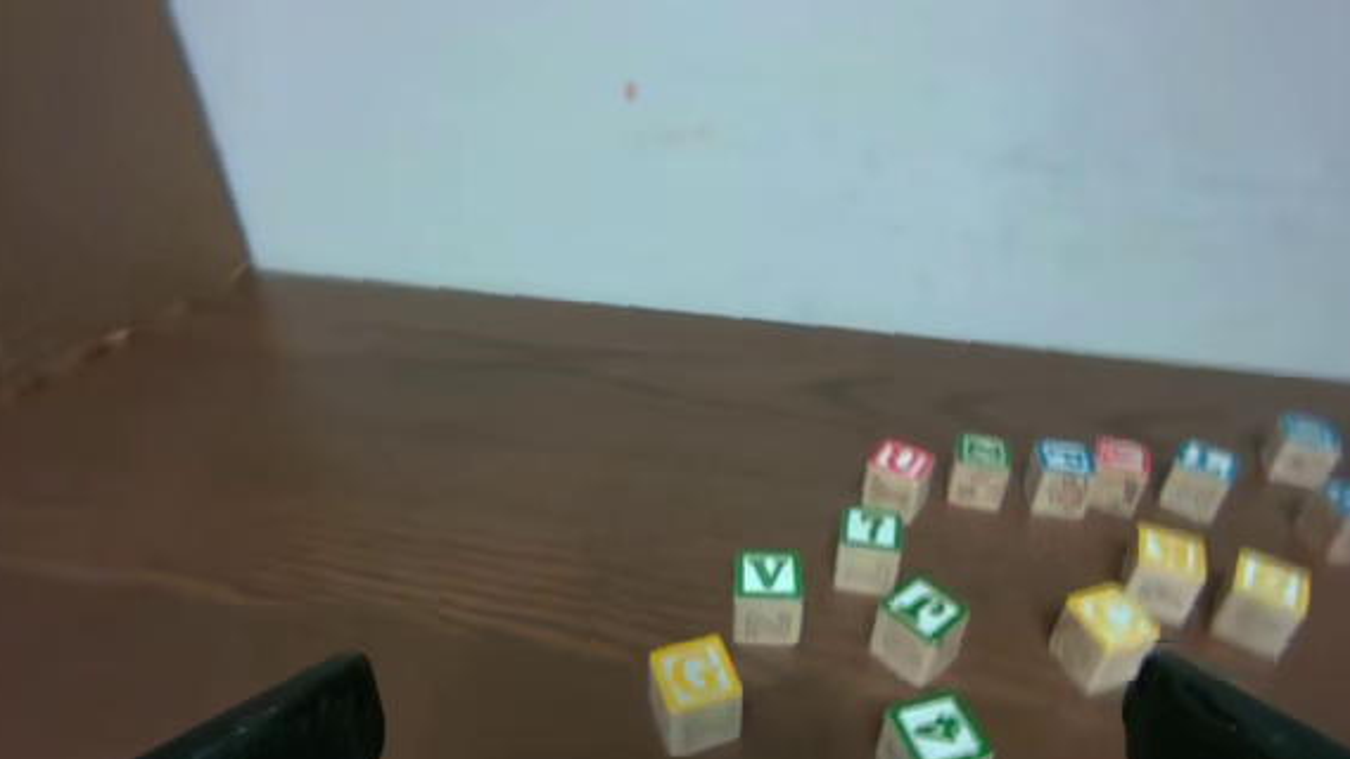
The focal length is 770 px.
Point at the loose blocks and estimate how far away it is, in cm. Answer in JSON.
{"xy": [926, 632], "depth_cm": 32.4}
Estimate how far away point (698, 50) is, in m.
0.533
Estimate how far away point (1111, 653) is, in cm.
32.3
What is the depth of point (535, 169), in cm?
59.6
